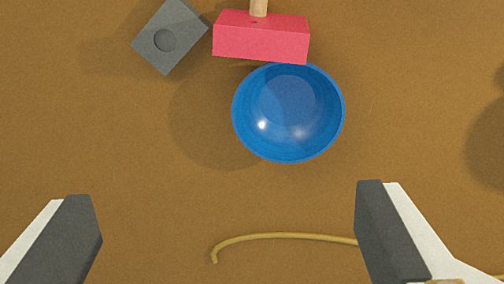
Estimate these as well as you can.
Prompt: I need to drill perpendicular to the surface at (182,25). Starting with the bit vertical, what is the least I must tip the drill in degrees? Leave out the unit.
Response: 0

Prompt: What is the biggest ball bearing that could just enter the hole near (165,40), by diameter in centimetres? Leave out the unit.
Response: 2.1

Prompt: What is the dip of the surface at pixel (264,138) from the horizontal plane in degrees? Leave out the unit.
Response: 54

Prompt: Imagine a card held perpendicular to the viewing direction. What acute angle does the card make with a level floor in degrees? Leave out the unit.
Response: 29

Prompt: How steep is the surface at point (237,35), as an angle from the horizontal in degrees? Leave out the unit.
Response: 0

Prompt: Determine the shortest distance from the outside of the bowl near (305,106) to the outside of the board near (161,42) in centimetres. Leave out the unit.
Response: 5.1

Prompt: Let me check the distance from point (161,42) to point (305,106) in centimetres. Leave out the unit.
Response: 14.5

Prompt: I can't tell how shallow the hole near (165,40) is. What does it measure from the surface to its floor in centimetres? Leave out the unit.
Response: 0.4

